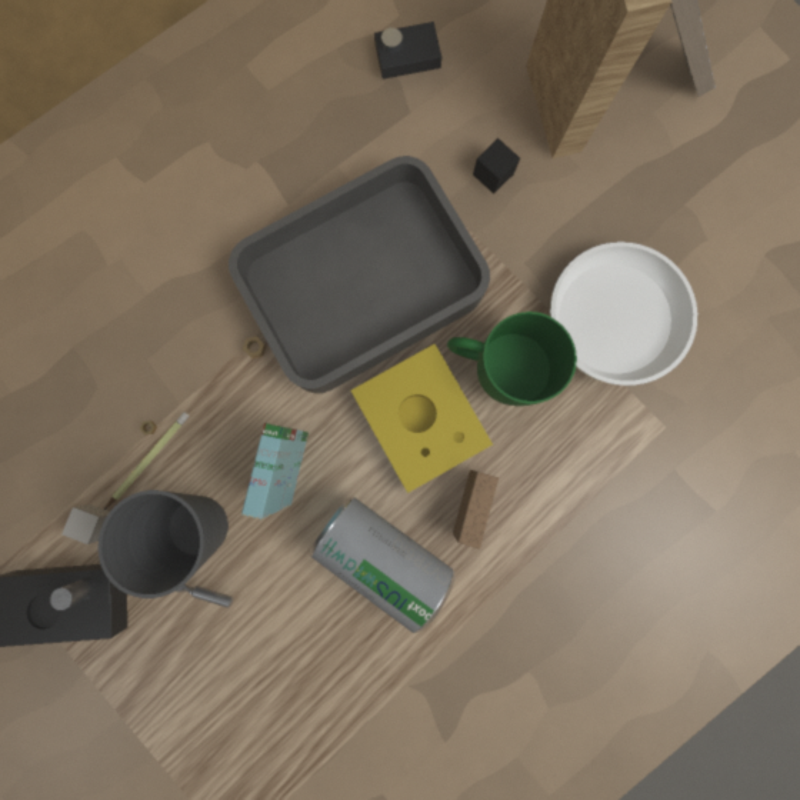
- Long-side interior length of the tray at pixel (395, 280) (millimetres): 204
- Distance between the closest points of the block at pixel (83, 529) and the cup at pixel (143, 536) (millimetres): 51
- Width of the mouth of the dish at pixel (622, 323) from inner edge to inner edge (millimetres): 135
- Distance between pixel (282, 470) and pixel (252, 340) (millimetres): 152
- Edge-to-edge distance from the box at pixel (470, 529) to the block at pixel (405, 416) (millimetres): 12
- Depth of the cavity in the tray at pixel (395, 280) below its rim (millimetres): 33
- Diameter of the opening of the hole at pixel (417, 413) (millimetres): 37
